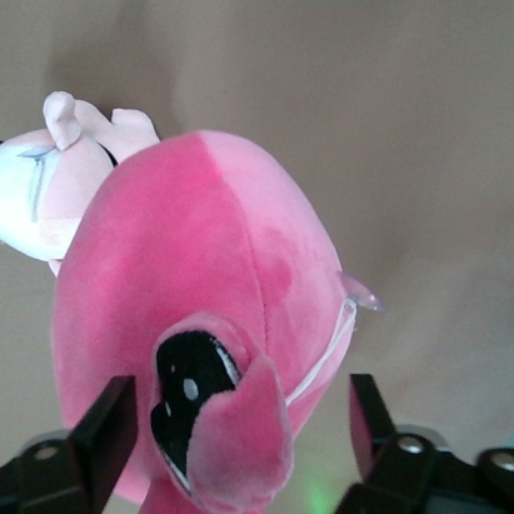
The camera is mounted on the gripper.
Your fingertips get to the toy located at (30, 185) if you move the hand 0.16 metres to the left, 0.06 metres up and 0.18 metres forward.
